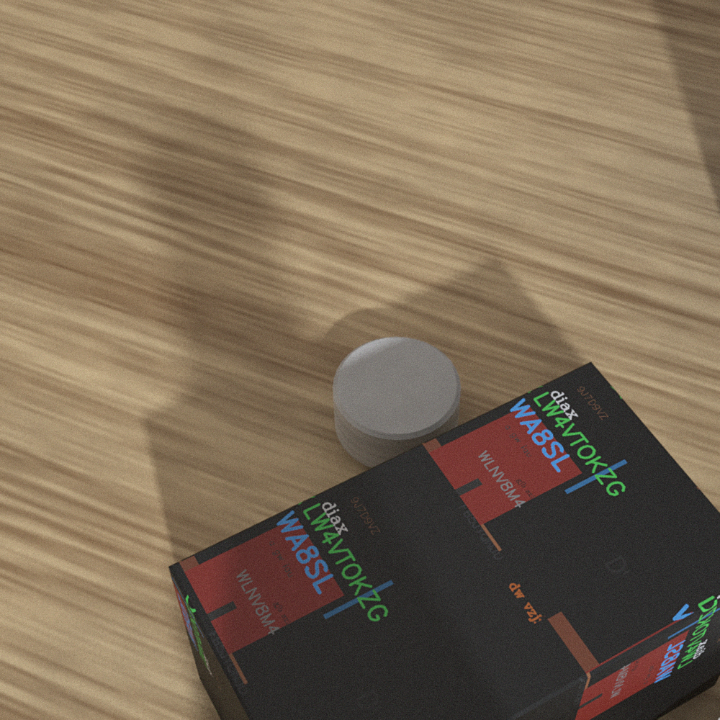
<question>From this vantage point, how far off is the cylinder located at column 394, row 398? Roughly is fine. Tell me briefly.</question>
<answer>Estimated at 15in.</answer>
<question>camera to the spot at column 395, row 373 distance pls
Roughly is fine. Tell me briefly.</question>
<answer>16in, roughly.</answer>
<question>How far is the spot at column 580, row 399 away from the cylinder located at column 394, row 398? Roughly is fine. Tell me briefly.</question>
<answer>It comes to 3in.</answer>
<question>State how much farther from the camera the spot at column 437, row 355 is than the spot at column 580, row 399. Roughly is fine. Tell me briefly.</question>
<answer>Looks like 3in.</answer>
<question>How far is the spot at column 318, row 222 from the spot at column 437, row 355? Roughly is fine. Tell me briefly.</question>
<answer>Looks like 4in.</answer>
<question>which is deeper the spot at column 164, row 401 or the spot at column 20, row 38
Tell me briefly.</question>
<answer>Probably the spot at column 20, row 38.</answer>
